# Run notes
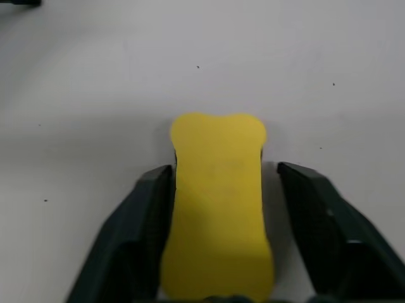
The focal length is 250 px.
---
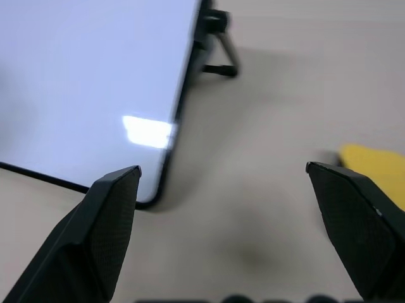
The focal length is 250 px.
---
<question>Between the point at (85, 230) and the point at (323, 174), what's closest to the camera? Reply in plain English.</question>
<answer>Depth-wise, of the point at (85, 230) and the point at (323, 174), the nearer is the point at (85, 230).</answer>
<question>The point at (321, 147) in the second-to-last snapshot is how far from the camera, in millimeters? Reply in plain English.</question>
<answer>The point at (321, 147) in the second-to-last snapshot has a depth from the camera of 113mm.</answer>
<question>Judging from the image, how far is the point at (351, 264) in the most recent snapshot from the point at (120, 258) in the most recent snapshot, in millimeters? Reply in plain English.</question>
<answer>The point at (351, 264) in the most recent snapshot and the point at (120, 258) in the most recent snapshot sit about 72mm from each other.</answer>
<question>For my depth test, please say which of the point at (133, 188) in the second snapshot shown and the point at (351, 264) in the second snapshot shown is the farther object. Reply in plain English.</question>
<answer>Between the point at (351, 264) in the second snapshot shown and the point at (133, 188) in the second snapshot shown, the one that lies farther from the camera is the point at (133, 188) in the second snapshot shown.</answer>
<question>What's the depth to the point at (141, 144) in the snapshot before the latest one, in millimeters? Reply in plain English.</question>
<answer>The estimated depth of the point at (141, 144) in the snapshot before the latest one from the camera is 114mm.</answer>
